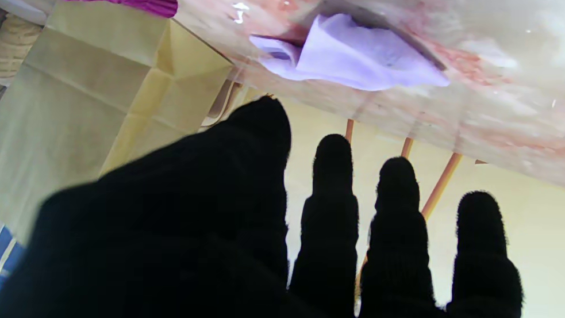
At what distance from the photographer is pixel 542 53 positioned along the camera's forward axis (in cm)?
12.7

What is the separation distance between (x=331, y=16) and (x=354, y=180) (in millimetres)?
308

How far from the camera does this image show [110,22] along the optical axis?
0.369 meters

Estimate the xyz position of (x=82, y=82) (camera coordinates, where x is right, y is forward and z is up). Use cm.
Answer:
(-22.1, 36.9, 8.5)

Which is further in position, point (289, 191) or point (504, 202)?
point (289, 191)

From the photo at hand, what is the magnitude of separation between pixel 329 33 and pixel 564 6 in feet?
0.334

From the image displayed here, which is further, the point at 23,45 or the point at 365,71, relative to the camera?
the point at 23,45

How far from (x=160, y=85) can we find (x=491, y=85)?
323mm

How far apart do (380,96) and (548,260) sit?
0.847 feet

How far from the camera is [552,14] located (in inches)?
4.13

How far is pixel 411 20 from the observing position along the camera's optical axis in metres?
0.150

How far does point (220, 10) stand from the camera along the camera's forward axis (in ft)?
0.837

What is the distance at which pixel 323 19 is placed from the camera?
0.175 m

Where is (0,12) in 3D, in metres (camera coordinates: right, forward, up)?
(-0.735, 0.876, 0.383)

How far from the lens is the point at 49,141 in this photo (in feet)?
1.198

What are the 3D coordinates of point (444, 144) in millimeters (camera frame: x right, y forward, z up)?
(191, 354, 18)

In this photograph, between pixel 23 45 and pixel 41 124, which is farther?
pixel 23 45

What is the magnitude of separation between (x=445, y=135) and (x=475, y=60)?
0.179 metres

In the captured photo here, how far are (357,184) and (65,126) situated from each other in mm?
365

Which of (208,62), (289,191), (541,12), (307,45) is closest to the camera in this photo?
(541,12)

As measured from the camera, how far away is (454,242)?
0.368 meters

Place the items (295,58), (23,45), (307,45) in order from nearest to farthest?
(307,45) → (295,58) → (23,45)

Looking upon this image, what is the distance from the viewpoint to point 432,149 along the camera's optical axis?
1.299ft
